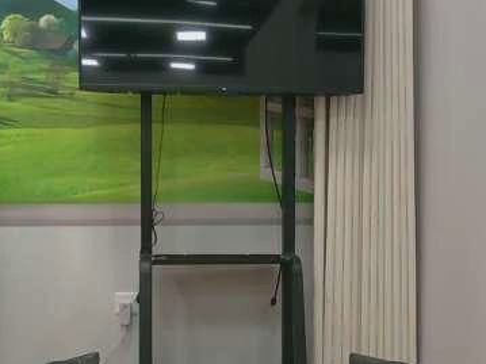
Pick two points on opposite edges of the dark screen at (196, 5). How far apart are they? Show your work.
Real size ≈ 95.7 cm
Edge pixels: (78, 3), (362, 10)
Apparent size = √((362 - 78)² + (10 - 3)²) = 284 px
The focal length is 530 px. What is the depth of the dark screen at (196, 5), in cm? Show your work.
Distance = focal length · real size / apparent size = 530 · 95.7 / 284 = 178.6 cm
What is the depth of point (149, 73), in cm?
176.7
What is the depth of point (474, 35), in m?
1.594
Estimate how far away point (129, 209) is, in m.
2.045
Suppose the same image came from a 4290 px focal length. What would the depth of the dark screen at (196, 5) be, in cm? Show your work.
Distance = focal length · real size / apparent size = 4290 · 95.7 / 284 = 1445.6 cm
